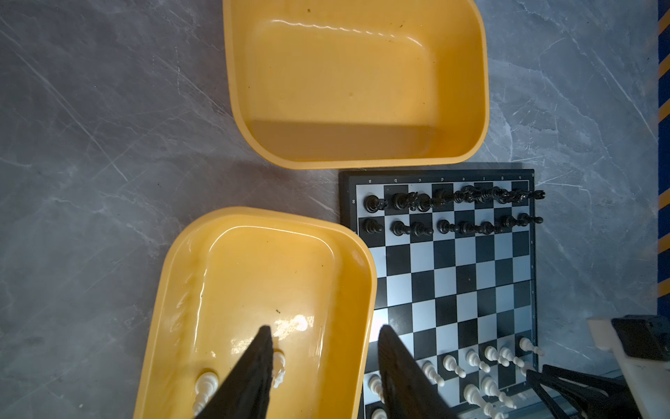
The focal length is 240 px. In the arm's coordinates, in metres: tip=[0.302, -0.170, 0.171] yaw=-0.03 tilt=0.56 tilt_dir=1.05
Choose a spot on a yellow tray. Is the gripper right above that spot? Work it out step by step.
Yellow tray: at (257, 266)
Going straight down, the gripper lands at: (281, 261)
Offset right in the picture ≈ -0.024 m
Offset up in the picture ≈ -0.004 m
Picture right, in the arm's axes = (cos(yaw), sin(yaw)) = (cos(-0.03), sin(-0.03)) = (1.000, -0.030)
Picture up, in the arm's axes = (-sin(yaw), cos(yaw)) = (0.030, 1.000)
Move = offset right × picture right + offset up × picture up = -0.024 × (1.000, -0.030) + (-0.004) × (0.030, 1.000) = (-0.024, -0.003) m
New position = tip + move = (0.302, -0.170) + (-0.024, -0.003) = (0.278, -0.173) m
Distance to move = √((-0.024)² + (-0.003)²) = 0.024 m
Lined up (within 0.02 m)? 0.024 ≥ 0.02, so no
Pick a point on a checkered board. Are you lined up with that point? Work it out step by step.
Checkered board: at (454, 300)
Going straight down, the gripper lands at: (281, 261)
Offset right in the picture ≈ 0.209 m
Offset up in the picture ≈ -0.055 m
Picture right, in the arm's axes = (cos(yaw), sin(yaw)) = (cos(-0.03), sin(-0.03)) = (1.000, -0.030)
Picture up, in the arm's axes = (-sin(yaw), cos(yaw)) = (0.030, 1.000)
Move = offset right × picture right + offset up × picture up = 0.209 × (1.000, -0.030) + (-0.055) × (0.030, 1.000) = (0.207, -0.061) m
New position = tip + move = (0.302, -0.170) + (0.207, -0.061) = (0.509, -0.231) m
Distance to move = √(0.207² + (-0.061)²) = 0.216 m
Lined up (within 0.02 m)? 0.216 ≥ 0.02, so no
